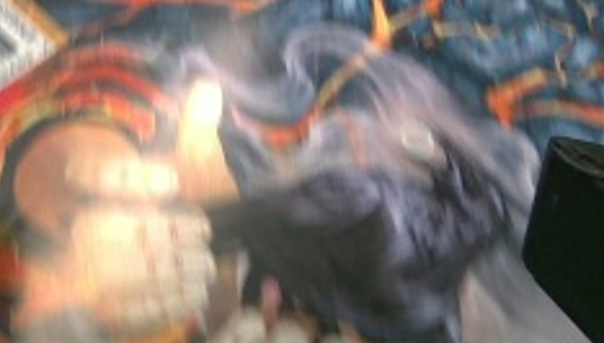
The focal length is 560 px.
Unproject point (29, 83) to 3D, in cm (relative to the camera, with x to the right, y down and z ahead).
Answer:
(-6.0, -1.9, 11.6)

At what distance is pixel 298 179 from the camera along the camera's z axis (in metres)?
0.12

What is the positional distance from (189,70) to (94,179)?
0.03 meters

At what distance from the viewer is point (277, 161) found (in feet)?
0.39

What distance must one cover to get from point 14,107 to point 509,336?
111 millimetres

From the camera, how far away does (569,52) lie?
14.6cm

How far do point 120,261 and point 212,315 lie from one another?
0.02 m

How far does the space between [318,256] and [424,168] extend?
3.1 centimetres

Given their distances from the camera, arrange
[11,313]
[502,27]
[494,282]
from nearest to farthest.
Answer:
[11,313], [494,282], [502,27]

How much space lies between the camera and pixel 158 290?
0.10m

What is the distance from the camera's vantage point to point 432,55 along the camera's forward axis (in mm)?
137

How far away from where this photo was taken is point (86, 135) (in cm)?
11.4

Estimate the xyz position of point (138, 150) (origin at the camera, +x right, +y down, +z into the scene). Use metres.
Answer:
(-0.035, -0.004, 0.114)

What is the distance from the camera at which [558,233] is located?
0.09 m

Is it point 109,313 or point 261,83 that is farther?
point 261,83

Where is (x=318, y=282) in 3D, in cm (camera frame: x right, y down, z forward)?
(0.3, 2.2, 11.1)

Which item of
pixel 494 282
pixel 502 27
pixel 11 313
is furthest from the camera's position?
pixel 502 27

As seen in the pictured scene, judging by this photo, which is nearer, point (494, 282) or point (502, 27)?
point (494, 282)

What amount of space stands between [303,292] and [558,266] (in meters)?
0.04

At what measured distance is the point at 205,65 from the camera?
0.12 metres

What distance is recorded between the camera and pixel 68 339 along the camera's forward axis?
98mm

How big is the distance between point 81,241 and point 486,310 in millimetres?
80

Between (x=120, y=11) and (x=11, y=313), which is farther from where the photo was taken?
(x=120, y=11)
